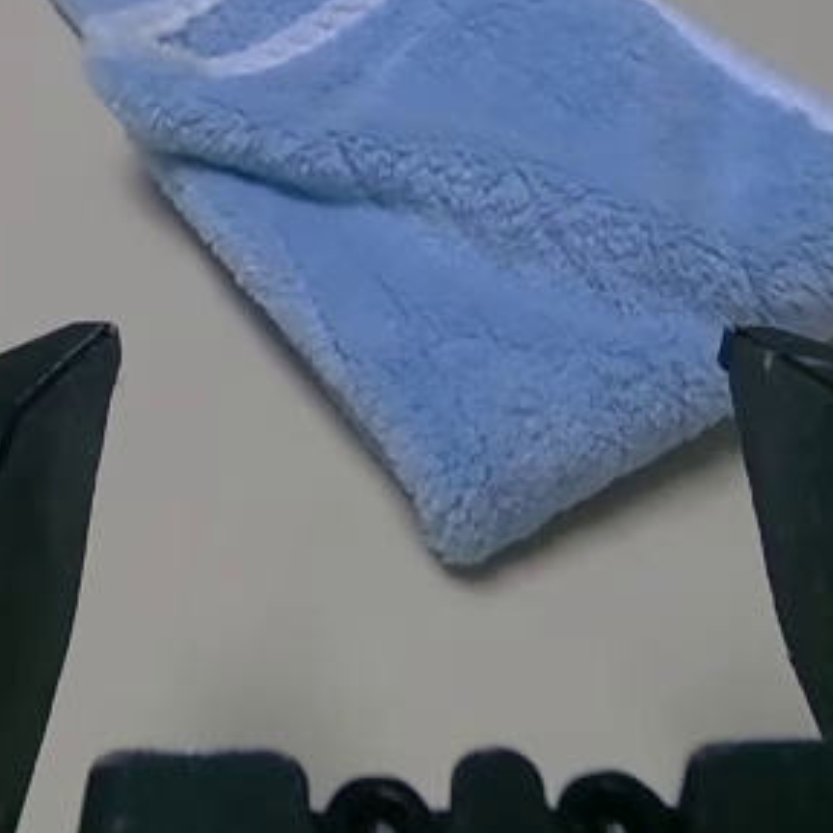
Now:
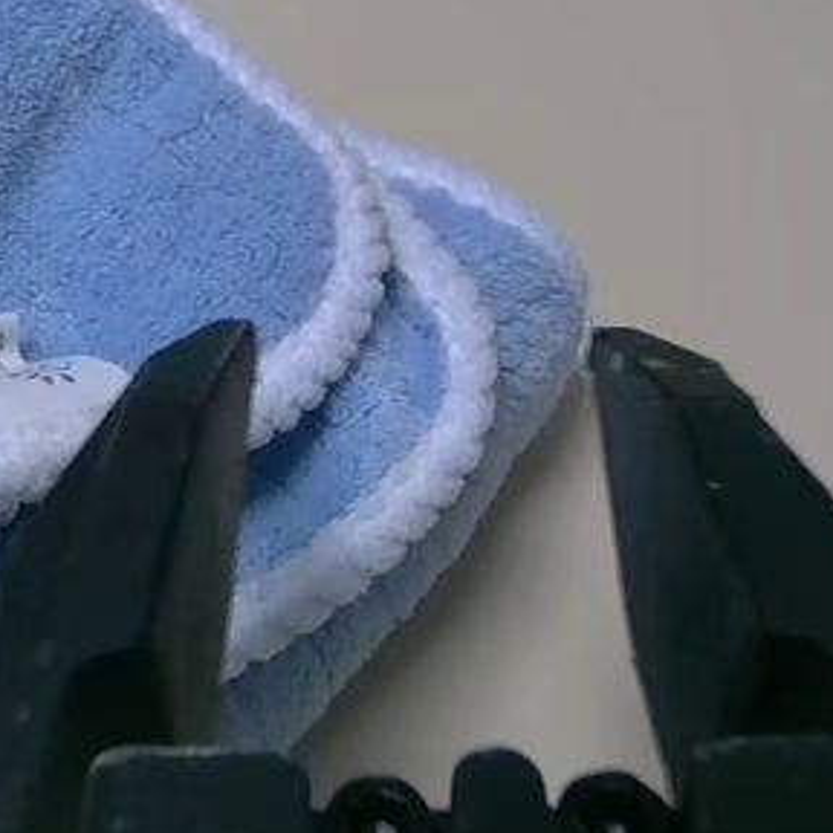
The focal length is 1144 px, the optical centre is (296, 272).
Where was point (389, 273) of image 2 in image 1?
moved
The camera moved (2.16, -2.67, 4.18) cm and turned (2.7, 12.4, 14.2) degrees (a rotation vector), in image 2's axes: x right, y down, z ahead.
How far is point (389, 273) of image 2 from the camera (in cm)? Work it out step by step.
Same point in image 1: it moved, so can't triangulate
Depth by eye ~ 17.3 cm
